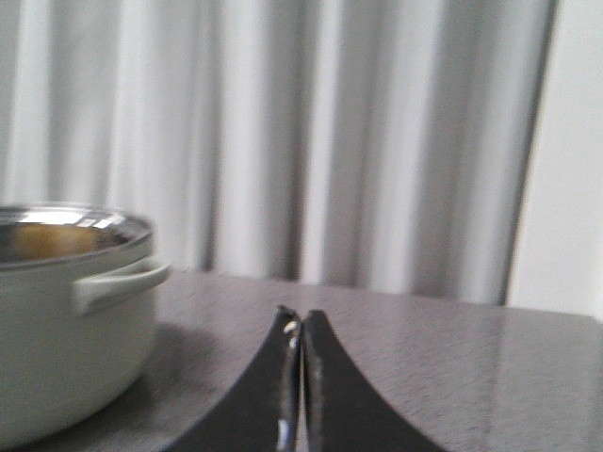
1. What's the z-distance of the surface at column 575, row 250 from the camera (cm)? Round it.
66 cm
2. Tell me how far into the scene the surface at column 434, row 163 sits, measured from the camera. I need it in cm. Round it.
68 cm
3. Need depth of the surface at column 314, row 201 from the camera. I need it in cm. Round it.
71 cm
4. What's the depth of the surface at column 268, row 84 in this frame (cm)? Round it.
70 cm
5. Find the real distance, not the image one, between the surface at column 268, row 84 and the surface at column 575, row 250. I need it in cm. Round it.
50 cm
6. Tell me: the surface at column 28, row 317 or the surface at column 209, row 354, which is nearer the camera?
the surface at column 28, row 317
